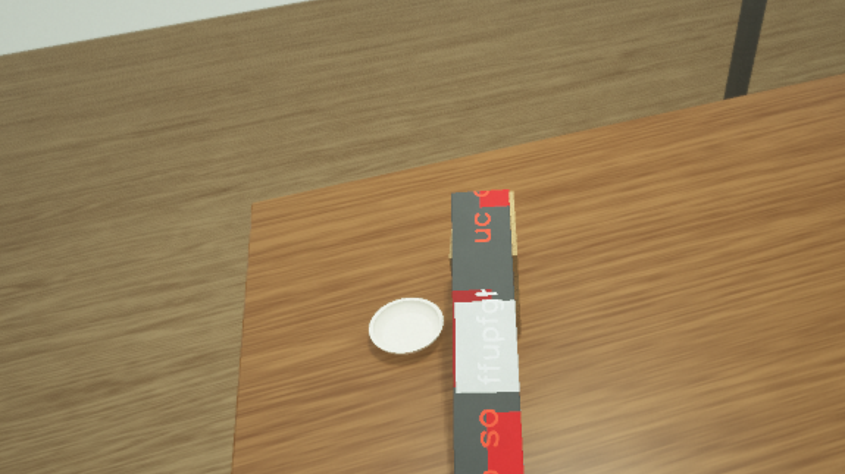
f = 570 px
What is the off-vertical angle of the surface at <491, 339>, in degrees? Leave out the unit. 59
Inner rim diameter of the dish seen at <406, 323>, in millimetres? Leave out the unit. 53
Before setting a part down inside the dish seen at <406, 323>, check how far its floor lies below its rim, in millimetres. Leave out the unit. 8
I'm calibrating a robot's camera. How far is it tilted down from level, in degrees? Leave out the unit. 37
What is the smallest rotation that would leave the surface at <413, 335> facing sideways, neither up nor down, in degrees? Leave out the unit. 90
